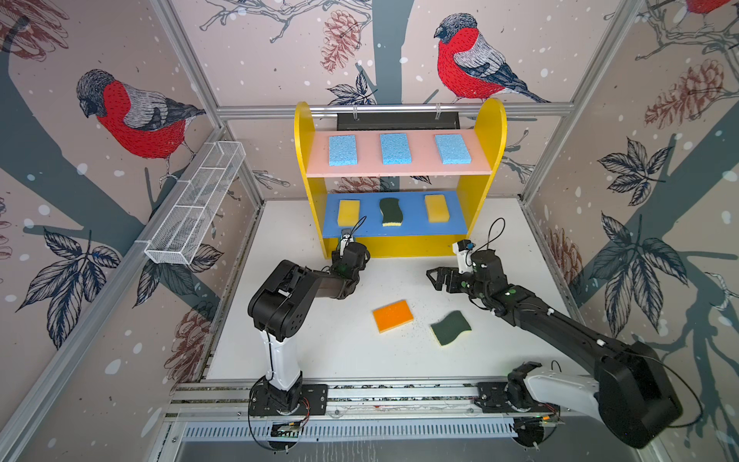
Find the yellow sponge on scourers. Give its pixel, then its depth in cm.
(437, 209), 97.5 cm
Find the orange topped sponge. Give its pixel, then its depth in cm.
(388, 317), 88.0 cm
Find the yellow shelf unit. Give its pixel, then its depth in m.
(379, 224), 0.954 m
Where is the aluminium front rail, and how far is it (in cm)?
(215, 400), 76.3 cm
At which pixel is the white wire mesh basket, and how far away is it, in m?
(214, 178), 0.869 m
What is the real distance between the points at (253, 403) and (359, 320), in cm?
34.9
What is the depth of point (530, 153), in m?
1.098
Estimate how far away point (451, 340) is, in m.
0.832
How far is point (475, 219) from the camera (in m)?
0.886
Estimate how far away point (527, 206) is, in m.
1.272
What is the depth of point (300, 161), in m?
0.700
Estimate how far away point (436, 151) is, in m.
0.790
